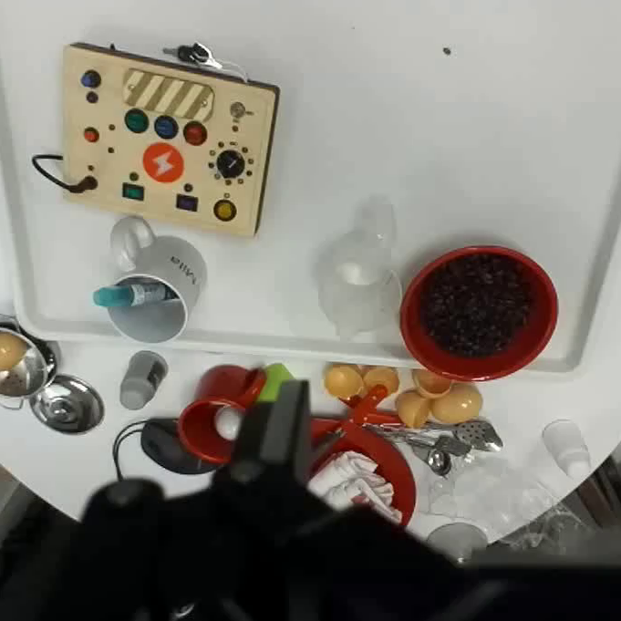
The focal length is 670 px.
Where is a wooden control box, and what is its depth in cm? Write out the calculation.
Location: (165, 121)
Opposite edges: (64, 121), (267, 160)
Size in pixels = √((267 − 64)² + (160 − 121)²) = 207 px
Actual size ≈ 19.6 cm
Depth = focal length × actual size / size in pixels = 670 × 19.6 / 207 = 63.4 cm
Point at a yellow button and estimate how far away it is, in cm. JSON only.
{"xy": [226, 211], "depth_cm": 67.0}
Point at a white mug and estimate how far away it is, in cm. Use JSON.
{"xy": [161, 258], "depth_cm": 66.8}
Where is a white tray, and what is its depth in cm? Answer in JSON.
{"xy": [490, 133], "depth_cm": 65.0}
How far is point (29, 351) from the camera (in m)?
0.754
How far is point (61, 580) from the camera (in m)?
0.088
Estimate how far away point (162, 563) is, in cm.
9.8
